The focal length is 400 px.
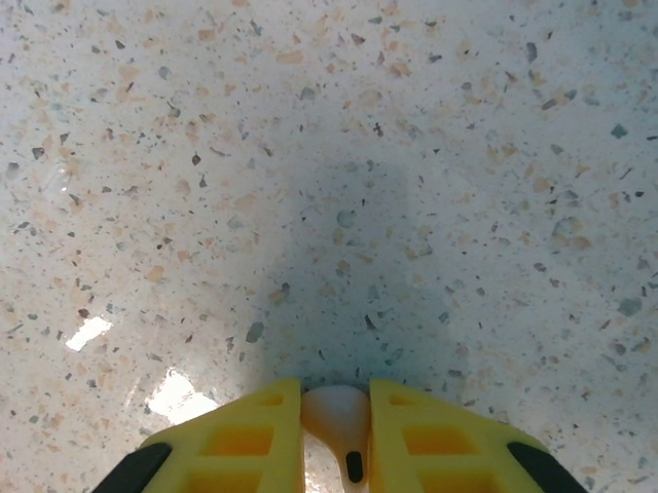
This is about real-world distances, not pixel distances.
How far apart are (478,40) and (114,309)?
0.102 meters

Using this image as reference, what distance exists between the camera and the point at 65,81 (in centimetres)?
8.9

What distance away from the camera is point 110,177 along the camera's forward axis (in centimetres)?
9.1

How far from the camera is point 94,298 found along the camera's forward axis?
0.310 ft

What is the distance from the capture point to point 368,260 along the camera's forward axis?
0.091m

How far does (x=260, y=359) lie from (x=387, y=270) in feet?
0.119

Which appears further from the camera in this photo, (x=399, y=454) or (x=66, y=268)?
(x=66, y=268)

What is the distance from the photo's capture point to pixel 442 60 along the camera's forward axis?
8.6cm

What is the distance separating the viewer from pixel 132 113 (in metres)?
0.089

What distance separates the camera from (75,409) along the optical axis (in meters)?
0.098

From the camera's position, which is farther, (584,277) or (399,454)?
(584,277)

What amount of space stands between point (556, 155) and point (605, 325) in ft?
0.132

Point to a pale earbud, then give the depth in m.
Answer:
(337, 417), 0.085 m

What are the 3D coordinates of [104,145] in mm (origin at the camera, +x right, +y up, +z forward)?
(-51, 24, 90)

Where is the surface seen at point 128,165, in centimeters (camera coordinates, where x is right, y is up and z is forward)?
(-4.6, 1.9, 9.1)

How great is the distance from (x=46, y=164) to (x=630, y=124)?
13.0cm

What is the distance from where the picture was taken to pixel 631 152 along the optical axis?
8.6 centimetres
